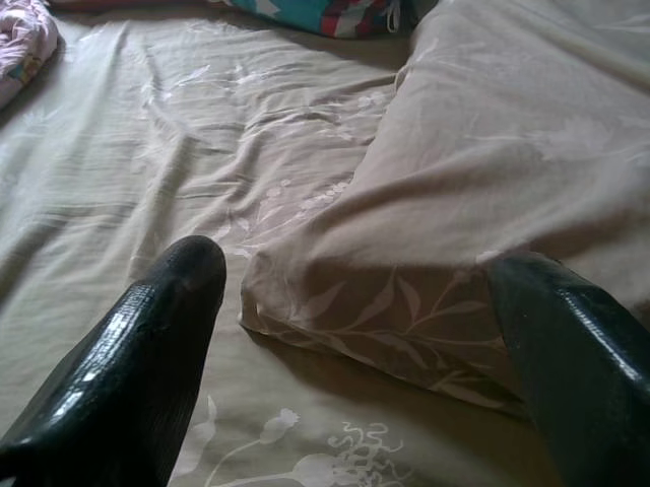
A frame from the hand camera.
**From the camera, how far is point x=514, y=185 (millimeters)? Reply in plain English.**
273 mm from the camera.

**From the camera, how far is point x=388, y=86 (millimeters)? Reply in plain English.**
598 mm from the camera.

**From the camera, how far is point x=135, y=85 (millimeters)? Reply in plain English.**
646 mm from the camera.

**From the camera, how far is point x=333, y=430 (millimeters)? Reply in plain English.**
272 mm from the camera.

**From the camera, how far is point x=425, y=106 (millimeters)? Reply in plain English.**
375 mm from the camera.

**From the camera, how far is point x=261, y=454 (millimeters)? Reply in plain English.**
266 mm from the camera.

